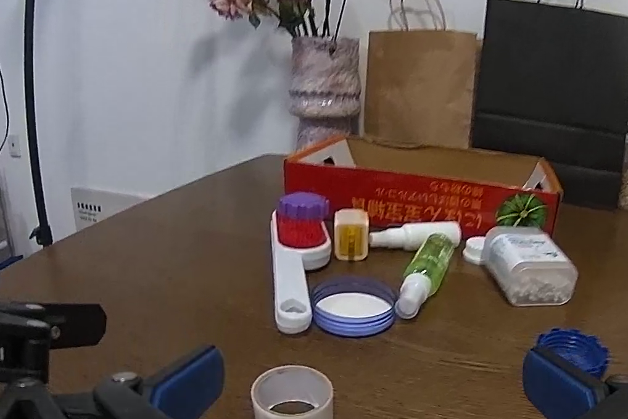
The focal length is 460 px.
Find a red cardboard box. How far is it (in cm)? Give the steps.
Pixel: (482, 189)
Edges: (283, 173), (560, 201)
Size in the image = √((560 - 283)² + (201 - 173)²) = 278 px
Actual size ≈ 32.2 cm
Distance = focal length × actual size / size in the image = 460 × 32.2 / 278 = 53.3 cm
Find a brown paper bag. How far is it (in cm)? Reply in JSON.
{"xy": [420, 73], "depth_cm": 75.6}
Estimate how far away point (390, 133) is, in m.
0.81
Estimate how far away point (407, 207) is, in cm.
51.8
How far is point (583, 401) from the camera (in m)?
0.09
